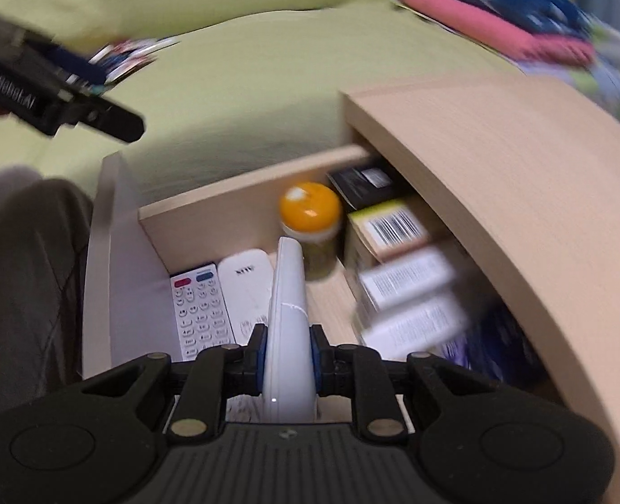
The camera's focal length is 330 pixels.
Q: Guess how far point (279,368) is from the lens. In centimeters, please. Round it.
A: Point (279,368) sits about 11 centimeters away.
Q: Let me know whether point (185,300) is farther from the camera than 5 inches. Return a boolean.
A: true
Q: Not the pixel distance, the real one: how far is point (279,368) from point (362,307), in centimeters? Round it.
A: Roughly 11 centimeters.
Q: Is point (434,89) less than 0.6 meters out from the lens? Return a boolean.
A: true
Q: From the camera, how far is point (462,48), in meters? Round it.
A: I'd say 0.56 meters.
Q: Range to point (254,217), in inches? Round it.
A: I'd say 10 inches.
